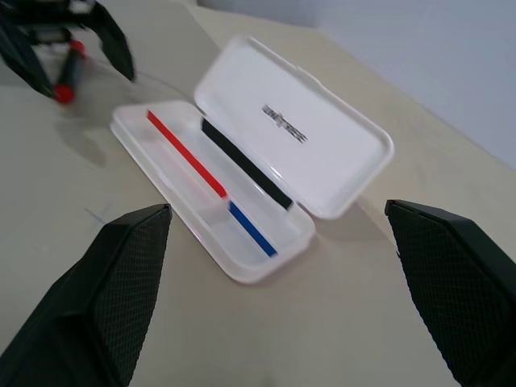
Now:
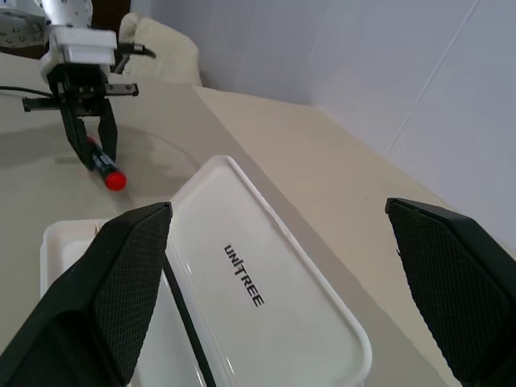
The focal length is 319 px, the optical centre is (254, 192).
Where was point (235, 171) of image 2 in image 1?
[261, 46]
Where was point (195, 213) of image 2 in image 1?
[229, 88]
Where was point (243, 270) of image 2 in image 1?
[284, 121]
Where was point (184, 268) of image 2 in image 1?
[229, 132]
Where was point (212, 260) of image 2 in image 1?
[254, 120]
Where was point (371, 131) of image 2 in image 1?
[336, 24]
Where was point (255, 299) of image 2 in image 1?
[299, 139]
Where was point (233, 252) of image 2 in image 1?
[270, 109]
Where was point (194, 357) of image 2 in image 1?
[257, 188]
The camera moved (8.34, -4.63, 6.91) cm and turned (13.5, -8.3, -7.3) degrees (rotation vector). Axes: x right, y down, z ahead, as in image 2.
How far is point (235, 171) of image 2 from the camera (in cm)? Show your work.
In image 1: (261, 46)
Lens distortion: small
Corrected for the turn = (261, 46) rotated by (-13.5, 8.3, 7.3) degrees = (319, 132)
Disparity in x = 319 - 235 = 84 px
Pixels from centre = 319 - 254 = 65 px
Depth = (focal length * move right - pixels from centre * move ahead) / disparity = (319 * 8.34 - 65 * 6.91) / 84 = (2660.46 - 449.15) / 84 = 2211.31 / 84 = 26.3 cm
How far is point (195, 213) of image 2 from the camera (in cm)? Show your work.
In image 1: (229, 88)
Lens distortion: small
Corrected for the turn = (229, 88) rotated by (-13.5, 8.3, 7.3) degrees = (284, 167)
Disparity in x = 284 - 195 = 89 px
Pixels from centre = 284 - 254 = 30 px
Depth = (focal length * move right - pixels from centre * move ahead) / disparity = (319 * 8.34 - 30 * 6.91) / 89 = (2660.46 - 207.3) / 89 = 2453.16 / 89 = 27.6 cm
